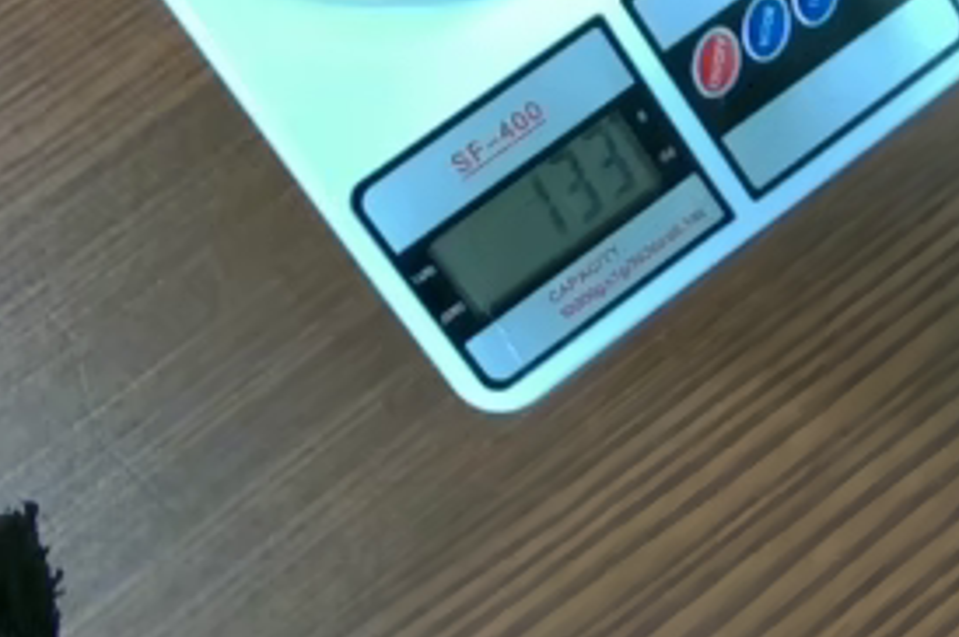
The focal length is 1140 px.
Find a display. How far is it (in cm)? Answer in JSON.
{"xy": [593, 180], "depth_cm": 25.3}
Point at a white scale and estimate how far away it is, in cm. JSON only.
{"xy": [663, 36], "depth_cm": 25.3}
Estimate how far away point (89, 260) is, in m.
0.254
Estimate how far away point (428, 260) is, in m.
0.246
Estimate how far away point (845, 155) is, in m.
0.265
